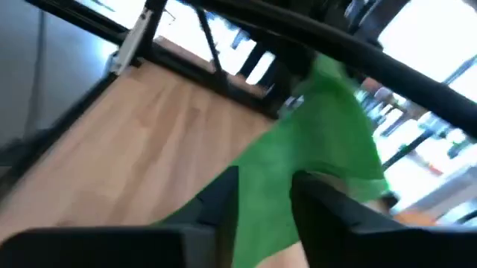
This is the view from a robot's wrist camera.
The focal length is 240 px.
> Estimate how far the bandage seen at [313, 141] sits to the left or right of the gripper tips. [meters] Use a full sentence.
To be in line with the bandage seen at [313, 141], the fingertips should slide 0.022 meters to the right.
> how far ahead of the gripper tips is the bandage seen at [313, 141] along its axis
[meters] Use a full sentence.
The fingertips would come level with the bandage seen at [313, 141] after a forward move of 0.007 meters.
